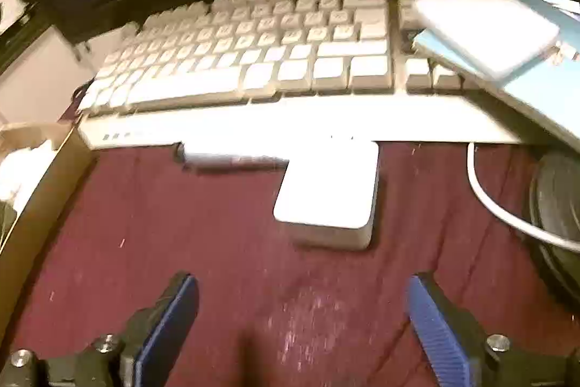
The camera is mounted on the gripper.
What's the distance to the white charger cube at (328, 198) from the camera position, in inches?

6.0 in.

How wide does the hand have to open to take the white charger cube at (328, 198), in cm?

4.6 cm.

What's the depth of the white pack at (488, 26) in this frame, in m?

0.157 m.

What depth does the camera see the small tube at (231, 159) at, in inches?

7.7 in.

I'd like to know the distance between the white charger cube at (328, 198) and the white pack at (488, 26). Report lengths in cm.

14.0 cm.

